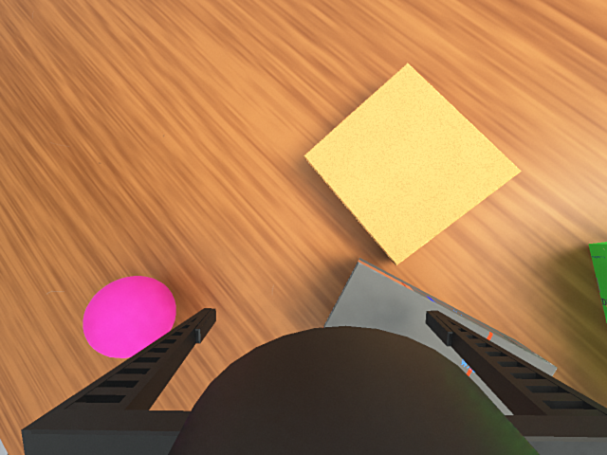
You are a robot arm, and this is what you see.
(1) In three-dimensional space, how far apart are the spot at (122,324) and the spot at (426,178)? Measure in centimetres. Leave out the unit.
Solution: 20.9
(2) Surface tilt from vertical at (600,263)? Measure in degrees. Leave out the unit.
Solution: 0
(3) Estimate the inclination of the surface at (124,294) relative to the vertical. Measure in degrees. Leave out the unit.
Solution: 39
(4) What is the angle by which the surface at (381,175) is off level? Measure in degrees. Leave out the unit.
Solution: 0
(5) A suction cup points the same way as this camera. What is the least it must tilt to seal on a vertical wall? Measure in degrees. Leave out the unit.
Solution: 76
